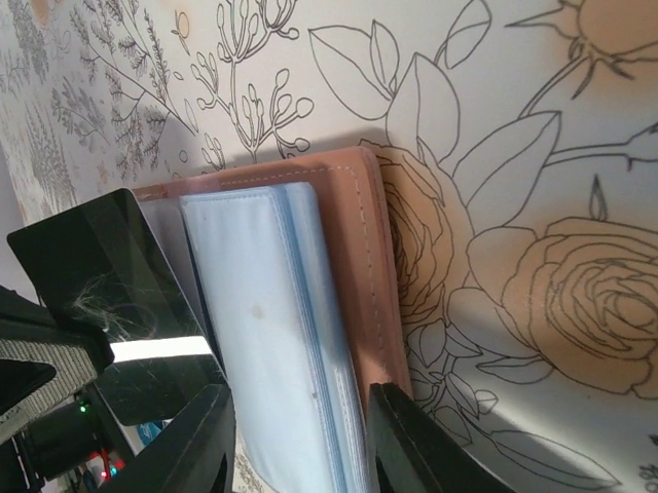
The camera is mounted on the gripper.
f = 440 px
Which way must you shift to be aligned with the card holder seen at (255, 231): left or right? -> Left
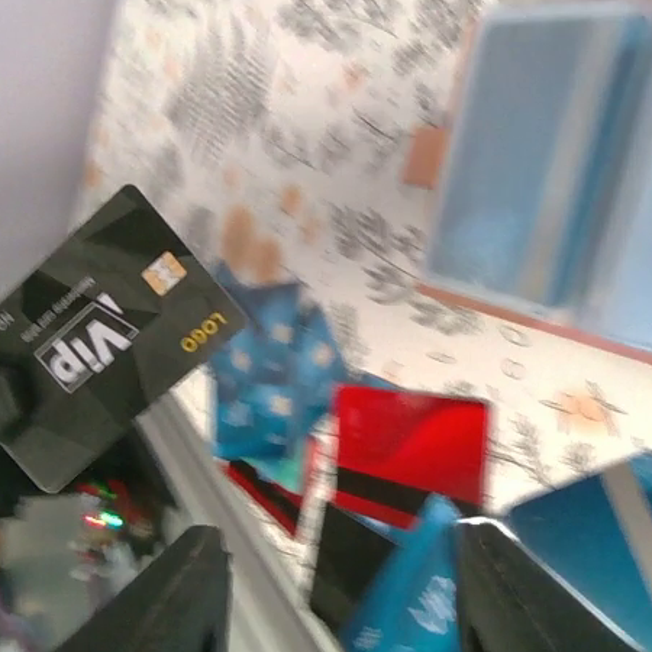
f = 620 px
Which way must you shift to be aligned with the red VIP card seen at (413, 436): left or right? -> Right
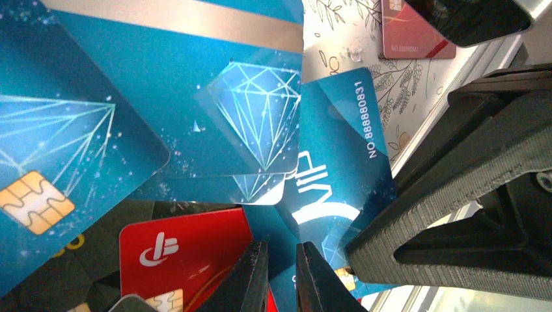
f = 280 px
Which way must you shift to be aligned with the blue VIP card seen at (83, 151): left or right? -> Left
